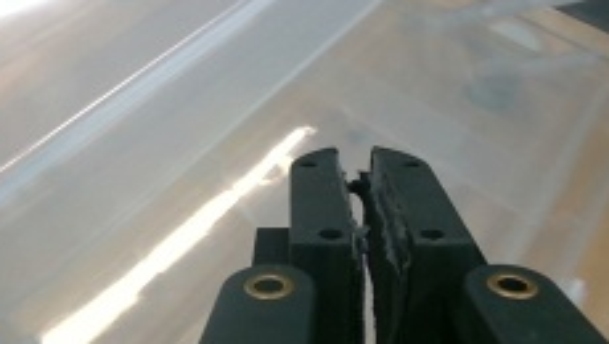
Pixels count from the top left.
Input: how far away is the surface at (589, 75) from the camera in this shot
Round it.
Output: Approximately 50cm
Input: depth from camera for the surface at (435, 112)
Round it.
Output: Approximately 45cm
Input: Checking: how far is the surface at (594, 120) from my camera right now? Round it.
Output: Approximately 46cm
